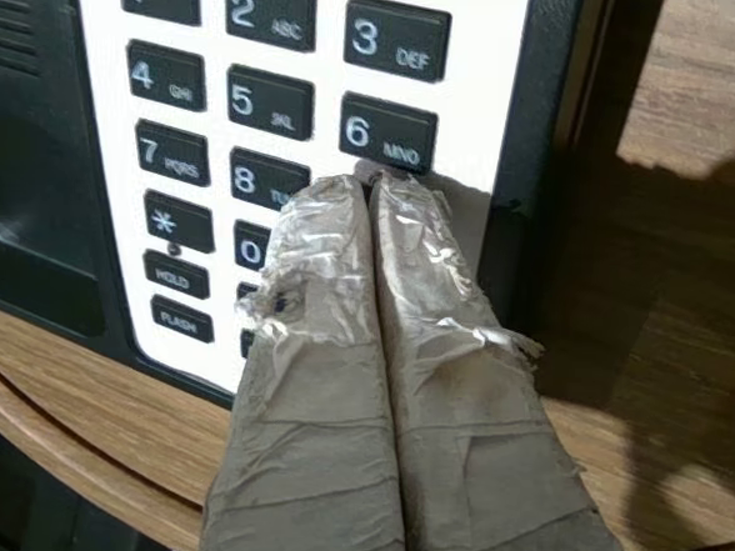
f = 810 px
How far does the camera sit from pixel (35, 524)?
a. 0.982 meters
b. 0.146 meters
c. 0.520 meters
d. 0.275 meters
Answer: c
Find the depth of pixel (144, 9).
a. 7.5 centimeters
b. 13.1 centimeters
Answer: b
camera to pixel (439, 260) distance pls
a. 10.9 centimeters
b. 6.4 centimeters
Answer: a
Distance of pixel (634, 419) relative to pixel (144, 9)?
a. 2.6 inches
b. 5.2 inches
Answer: b
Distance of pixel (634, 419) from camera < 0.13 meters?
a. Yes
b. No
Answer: b
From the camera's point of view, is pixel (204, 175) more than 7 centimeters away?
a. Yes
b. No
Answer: a
